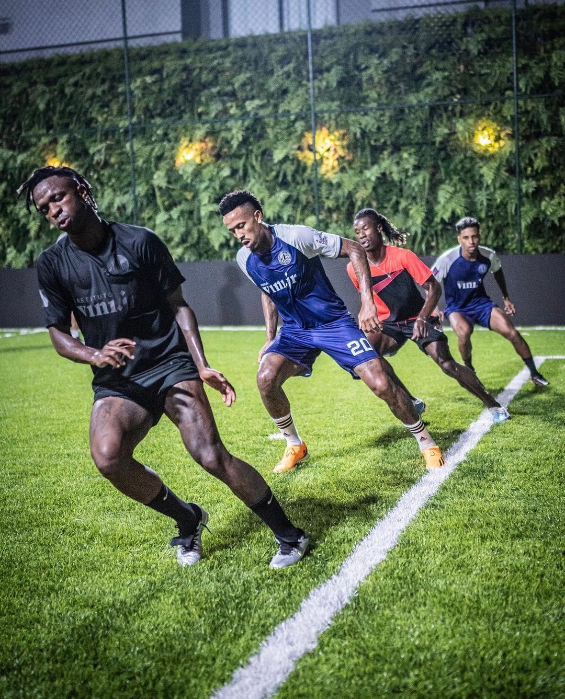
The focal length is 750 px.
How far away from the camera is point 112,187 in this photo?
18.0 m

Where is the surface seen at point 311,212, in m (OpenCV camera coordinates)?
(0.65, -3.05, 16.56)

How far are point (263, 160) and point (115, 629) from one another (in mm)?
14991

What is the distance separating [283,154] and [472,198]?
4.24 metres

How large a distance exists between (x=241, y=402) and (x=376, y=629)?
511 centimetres

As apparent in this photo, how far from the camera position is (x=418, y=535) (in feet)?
12.9

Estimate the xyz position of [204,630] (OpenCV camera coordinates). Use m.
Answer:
(-0.31, 1.12, 2.98)

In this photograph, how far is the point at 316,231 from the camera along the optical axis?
5.12m

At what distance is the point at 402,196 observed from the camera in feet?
52.4

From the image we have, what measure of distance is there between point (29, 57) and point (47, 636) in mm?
19061

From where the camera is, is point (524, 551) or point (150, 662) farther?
point (524, 551)

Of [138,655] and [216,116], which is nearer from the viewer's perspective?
[138,655]

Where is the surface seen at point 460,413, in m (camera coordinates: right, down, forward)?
(1.64, 0.60, 6.90)

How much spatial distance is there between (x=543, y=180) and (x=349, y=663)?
1400 cm

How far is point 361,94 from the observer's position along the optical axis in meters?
16.5

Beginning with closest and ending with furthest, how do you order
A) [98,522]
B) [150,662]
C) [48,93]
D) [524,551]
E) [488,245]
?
1. [150,662]
2. [524,551]
3. [98,522]
4. [488,245]
5. [48,93]

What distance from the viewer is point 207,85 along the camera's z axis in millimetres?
17750

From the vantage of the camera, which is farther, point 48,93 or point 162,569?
point 48,93

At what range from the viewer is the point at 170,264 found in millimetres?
3723

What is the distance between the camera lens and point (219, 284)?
51.9 ft

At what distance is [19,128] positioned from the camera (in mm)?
19016

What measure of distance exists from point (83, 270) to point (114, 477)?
1.00m

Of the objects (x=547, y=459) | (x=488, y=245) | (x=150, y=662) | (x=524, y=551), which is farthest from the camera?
(x=488, y=245)
